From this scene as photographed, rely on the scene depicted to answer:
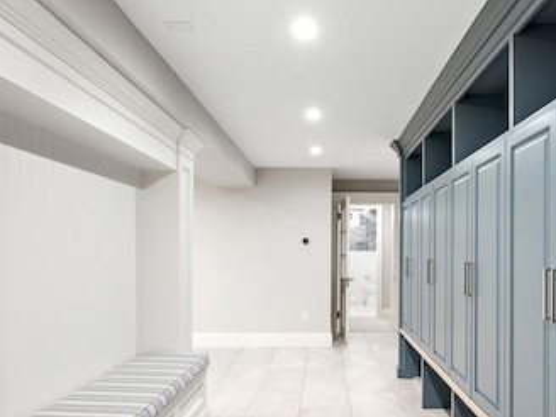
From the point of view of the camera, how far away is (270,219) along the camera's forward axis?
282 inches

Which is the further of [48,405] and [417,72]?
[417,72]

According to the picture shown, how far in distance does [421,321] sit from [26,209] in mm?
2929

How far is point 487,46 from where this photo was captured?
7.71ft

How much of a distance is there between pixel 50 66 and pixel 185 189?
182cm

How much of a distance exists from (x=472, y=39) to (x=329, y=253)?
4828mm

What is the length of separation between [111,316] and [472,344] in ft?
6.85

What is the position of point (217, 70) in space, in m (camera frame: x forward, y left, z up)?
(3.15, 0.35, 0.82)

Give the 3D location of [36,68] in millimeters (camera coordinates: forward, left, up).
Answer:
(1865, 833, 478)

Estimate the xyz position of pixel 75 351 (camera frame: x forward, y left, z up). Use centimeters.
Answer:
(262, 104, -75)

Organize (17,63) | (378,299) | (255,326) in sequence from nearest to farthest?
(17,63)
(255,326)
(378,299)

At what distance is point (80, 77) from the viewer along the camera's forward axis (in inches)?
85.6

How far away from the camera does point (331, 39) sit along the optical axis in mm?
2655

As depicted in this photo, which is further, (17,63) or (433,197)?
(433,197)

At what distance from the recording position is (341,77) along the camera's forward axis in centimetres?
323

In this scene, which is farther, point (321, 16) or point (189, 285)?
point (189, 285)

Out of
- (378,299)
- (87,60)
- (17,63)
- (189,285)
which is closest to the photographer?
(17,63)

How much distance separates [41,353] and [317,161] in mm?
4699

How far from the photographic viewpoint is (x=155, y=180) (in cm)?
359

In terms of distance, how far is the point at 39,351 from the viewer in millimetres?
2292

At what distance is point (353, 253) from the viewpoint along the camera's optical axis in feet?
41.1

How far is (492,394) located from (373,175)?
567cm

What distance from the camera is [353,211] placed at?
41.7 ft
